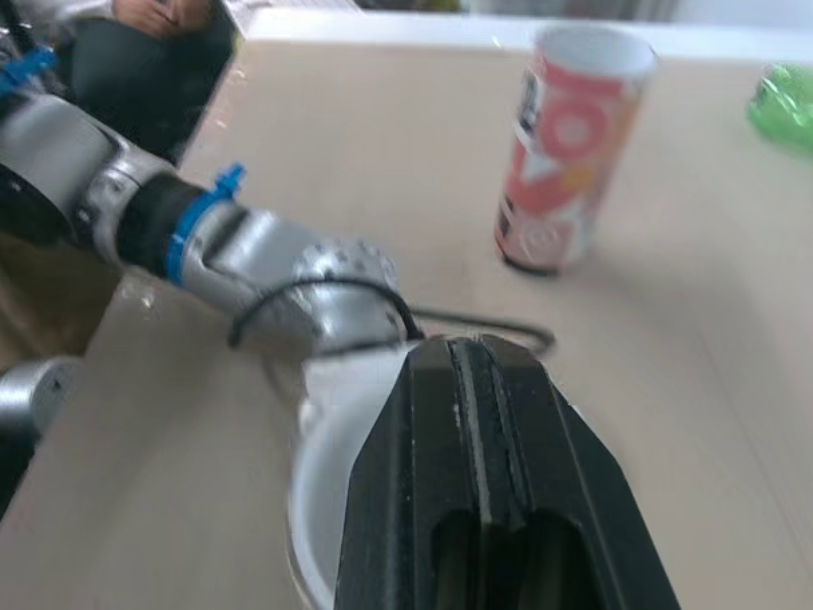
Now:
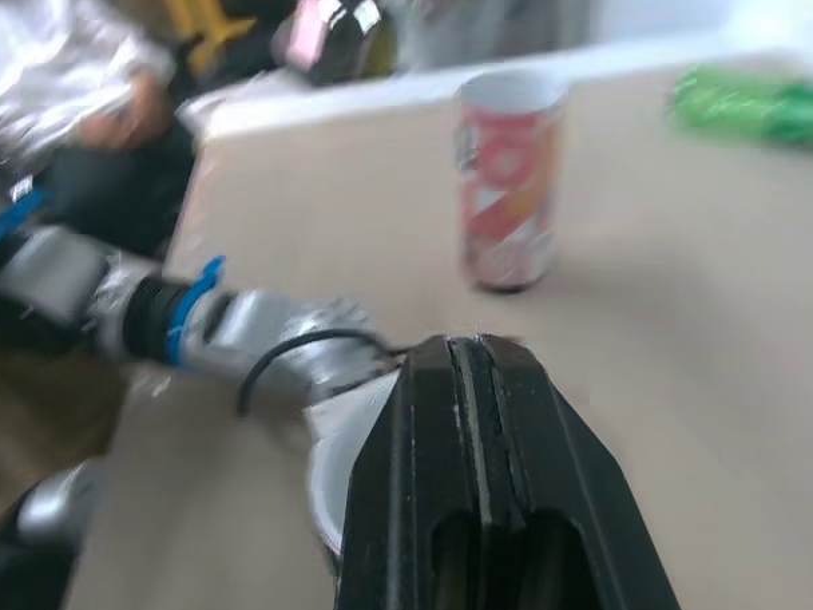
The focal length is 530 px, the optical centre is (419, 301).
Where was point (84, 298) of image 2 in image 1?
[82, 184]
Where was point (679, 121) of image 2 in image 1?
[755, 124]
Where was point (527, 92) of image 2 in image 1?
[617, 53]
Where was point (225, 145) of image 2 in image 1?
[262, 51]
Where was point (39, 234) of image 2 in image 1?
[43, 101]
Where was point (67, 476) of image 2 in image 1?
[37, 370]
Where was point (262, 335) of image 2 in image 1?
[271, 265]
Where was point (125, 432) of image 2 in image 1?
[104, 338]
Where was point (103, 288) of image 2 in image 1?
[104, 177]
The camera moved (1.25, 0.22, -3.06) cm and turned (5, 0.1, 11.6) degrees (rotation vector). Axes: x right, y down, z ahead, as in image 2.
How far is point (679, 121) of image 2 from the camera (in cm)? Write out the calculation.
In image 1: (755, 124)
Lens distortion: small
With the camera's turn undone = (755, 124) rotated by (-5, -0.1, -11.6) degrees = (707, 113)
Parallax in x = 707 − 679 = 28 px
Pixels from centre = 707 − 419 = 288 px
Depth = (focal length × move right − pixels from centre × move ahead) ÷ parallax = (530 × 1.25 − 288 × (-3.06)) ÷ 28 = (662.5 − (-881.28)) ÷ 28 = 1543.78 ÷ 28 = 55.1 cm
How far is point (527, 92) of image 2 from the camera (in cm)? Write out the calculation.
In image 1: (617, 53)
Lens distortion: small
With the camera's turn undone = (617, 53) rotated by (-5, -0.1, -11.6) degrees = (561, 74)
Parallax in x = 561 − 527 = 34 px
Pixels from centre = 561 − 419 = 142 px
Depth = (focal length × move right − pixels from centre × move ahead) ÷ parallax = (530 × 1.25 − 142 × (-3.06)) ÷ 34 = (662.5 − (-434.52)) ÷ 34 = 1097.02 ÷ 34 = 32.3 cm
